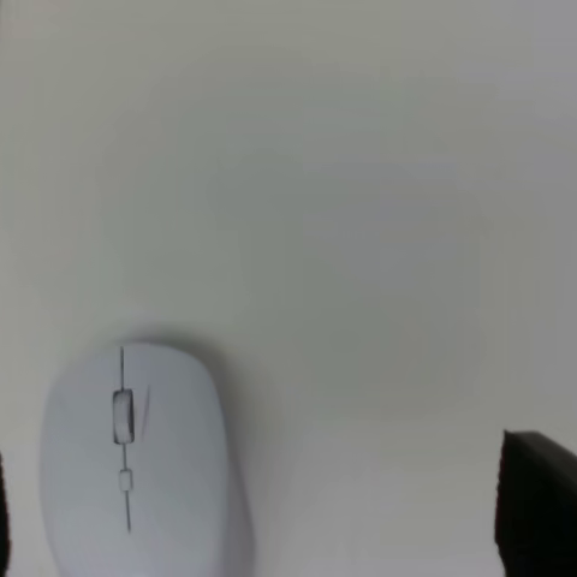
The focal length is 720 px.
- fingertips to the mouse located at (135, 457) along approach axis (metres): 0.09
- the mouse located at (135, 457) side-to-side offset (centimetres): 3 to the left
